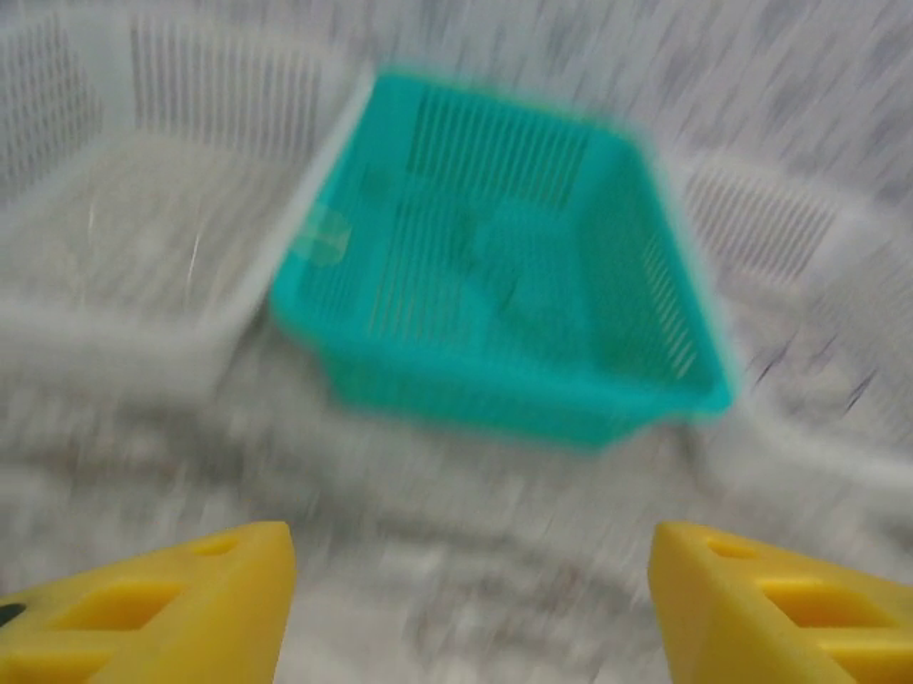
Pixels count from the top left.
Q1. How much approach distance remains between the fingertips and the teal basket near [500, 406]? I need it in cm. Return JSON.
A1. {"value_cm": 21.4}

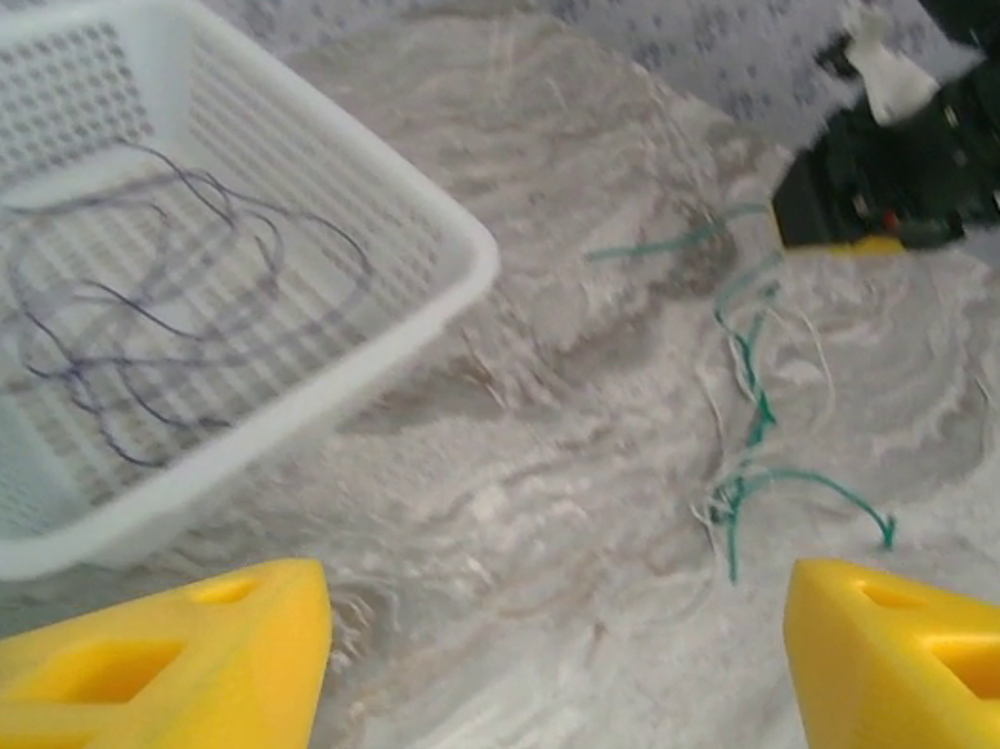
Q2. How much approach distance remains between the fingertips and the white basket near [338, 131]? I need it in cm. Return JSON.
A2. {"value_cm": 36.8}

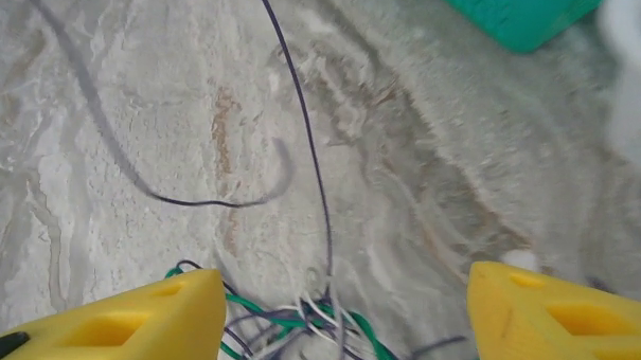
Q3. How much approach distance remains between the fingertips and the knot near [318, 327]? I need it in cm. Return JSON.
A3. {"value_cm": 8.3}

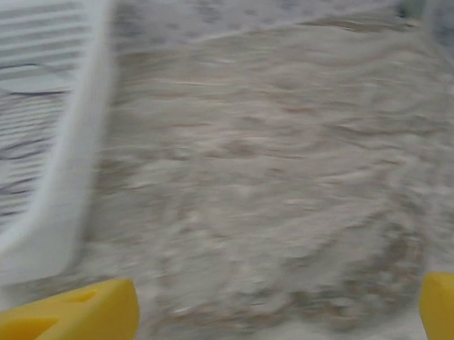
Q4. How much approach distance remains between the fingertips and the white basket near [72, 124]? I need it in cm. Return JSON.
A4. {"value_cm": 16.7}

